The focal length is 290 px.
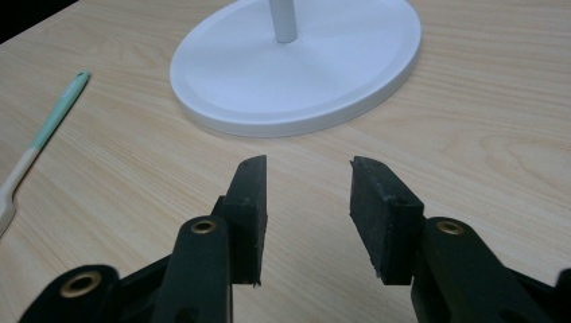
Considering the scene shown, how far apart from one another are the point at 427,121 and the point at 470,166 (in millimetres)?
38

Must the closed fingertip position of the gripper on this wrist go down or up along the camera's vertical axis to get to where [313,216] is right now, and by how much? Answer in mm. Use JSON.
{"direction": "down", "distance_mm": 22}

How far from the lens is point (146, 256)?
0.159 metres

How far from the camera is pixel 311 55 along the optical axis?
0.740 feet

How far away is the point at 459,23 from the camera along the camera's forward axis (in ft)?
0.763

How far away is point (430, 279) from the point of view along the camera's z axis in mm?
65

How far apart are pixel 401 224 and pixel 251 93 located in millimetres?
165

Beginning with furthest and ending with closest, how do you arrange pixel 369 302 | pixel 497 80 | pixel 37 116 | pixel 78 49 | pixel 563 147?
pixel 78 49
pixel 37 116
pixel 497 80
pixel 563 147
pixel 369 302

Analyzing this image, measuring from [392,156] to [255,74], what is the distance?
0.120 m

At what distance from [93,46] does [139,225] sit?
27.8cm

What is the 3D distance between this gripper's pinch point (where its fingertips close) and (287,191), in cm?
5.6

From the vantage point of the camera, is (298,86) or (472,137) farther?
(298,86)

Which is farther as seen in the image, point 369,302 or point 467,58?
point 467,58

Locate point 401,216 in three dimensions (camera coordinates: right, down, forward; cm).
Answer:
(2.7, 1.3, 6.9)

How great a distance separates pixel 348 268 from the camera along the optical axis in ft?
0.443

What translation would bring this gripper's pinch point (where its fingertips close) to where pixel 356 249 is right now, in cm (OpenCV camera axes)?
(2.5, 3.6, 2.7)

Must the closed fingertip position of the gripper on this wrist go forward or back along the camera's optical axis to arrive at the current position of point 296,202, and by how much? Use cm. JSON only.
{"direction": "forward", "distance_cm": 4.9}

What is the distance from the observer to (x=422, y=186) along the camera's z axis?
153 millimetres

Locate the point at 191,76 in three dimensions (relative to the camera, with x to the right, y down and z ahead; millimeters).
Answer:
(-77, -70, 241)

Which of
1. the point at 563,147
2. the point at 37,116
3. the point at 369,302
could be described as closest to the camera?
the point at 369,302

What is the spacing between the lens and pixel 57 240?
17.6 centimetres

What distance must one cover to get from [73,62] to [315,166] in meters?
0.316

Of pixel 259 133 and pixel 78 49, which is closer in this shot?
pixel 259 133

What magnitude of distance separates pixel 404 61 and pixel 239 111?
0.118m

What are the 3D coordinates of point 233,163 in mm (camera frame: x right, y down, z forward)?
(-33, 2, 187)

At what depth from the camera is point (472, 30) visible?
0.737ft

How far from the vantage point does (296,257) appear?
14.3 cm
